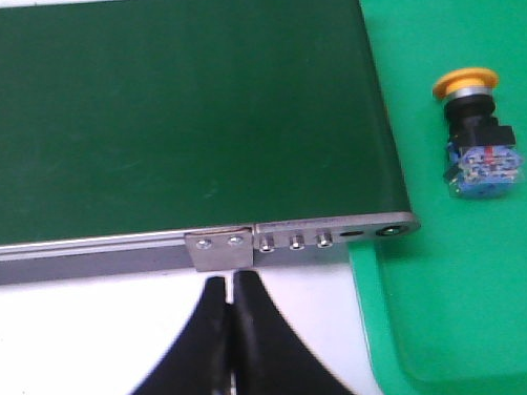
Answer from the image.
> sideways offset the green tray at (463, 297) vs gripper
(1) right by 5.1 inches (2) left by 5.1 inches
(1)
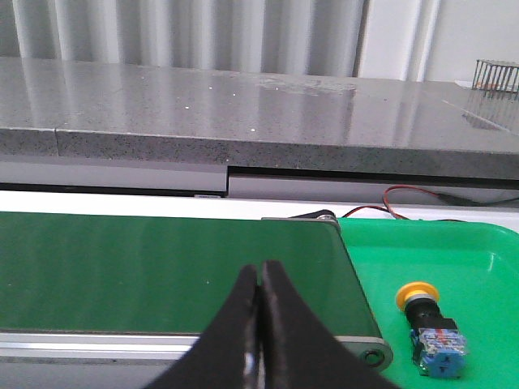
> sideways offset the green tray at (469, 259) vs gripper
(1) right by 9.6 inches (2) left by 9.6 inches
(1)
